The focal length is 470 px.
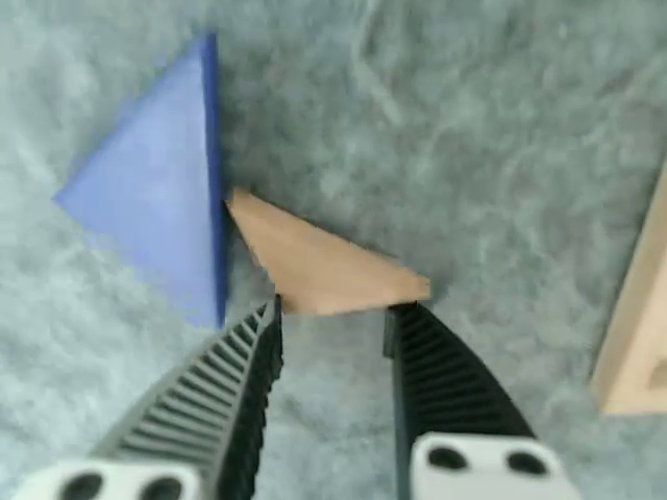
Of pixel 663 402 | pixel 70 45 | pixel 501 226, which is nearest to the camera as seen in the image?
pixel 70 45

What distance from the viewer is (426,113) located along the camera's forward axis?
0.332 feet

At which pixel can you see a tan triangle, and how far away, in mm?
(313, 260), 108 mm

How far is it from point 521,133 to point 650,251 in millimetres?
45

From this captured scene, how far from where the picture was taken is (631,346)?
12.6cm

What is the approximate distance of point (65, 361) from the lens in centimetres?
13.2

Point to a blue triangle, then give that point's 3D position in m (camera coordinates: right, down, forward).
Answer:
[157, 181], at (-0.035, -0.014, 0.095)

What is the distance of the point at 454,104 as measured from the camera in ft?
0.33

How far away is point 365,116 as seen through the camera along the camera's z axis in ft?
0.33

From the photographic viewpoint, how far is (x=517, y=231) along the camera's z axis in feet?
0.38

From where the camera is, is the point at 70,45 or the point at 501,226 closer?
the point at 70,45

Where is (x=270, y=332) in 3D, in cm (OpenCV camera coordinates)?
(-1.4, 1.9, 11.0)

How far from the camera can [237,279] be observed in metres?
0.12

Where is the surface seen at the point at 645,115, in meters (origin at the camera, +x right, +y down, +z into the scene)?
(0.069, -0.030, 0.103)

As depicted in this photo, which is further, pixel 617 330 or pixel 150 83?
pixel 617 330

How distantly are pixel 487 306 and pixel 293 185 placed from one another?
6.3cm

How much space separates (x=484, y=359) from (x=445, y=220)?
49 millimetres

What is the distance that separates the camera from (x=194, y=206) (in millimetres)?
98

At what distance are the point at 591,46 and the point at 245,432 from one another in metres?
0.10
